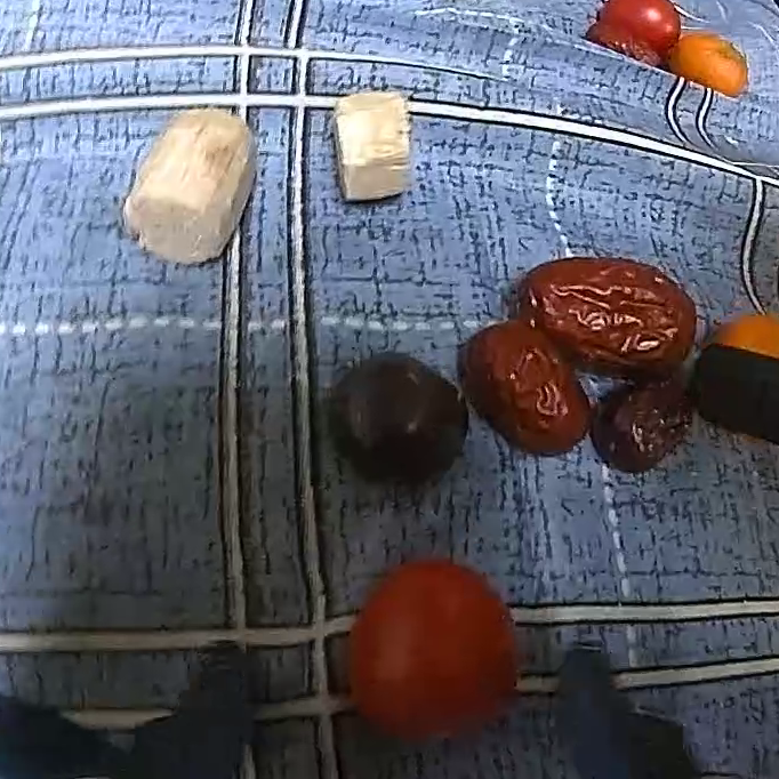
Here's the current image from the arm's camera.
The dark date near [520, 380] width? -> 2.1 centimetres or so.
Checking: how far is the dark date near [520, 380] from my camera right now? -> That's 14.3 centimetres.
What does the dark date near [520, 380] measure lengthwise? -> I'd put the dark date near [520, 380] at 3.1 centimetres.
